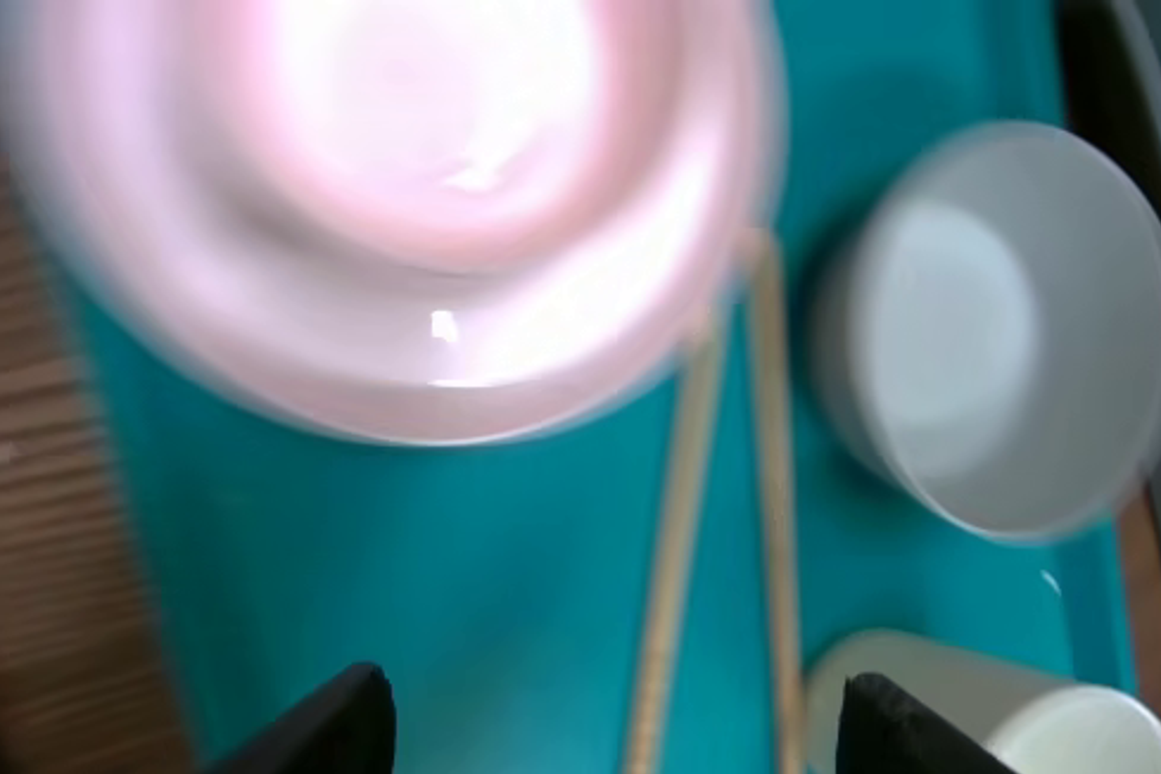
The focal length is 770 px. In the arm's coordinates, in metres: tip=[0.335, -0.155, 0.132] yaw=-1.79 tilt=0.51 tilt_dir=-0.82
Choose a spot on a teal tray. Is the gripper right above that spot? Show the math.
Teal tray: at (423, 561)
Spot straight below the gripper: (474, 523)
Offset right in the picture: about -0.015 m
Offset up in the picture: about -0.011 m
Picture right, in the arm's axes = (cos(yaw), sin(yaw)) = (cos(-1.79), sin(-1.79)) = (-0.217, -0.976)
Picture up, in the arm's axes = (-sin(yaw), cos(yaw)) = (0.976, -0.217)
Move = offset right * picture right + offset up * picture up = -0.015 * (-0.217, -0.976) + (-0.011) * (0.976, -0.217) = (-0.007, 0.017) m
Goal = tip + move = (0.335, -0.155) + (-0.007, 0.017) = (0.328, -0.138) m
Distance to move = sqrt((-0.007)^2 + 0.017^2) = 0.018 m
Lined up (within 0.02 m)? 0.018 < 0.02, so yes
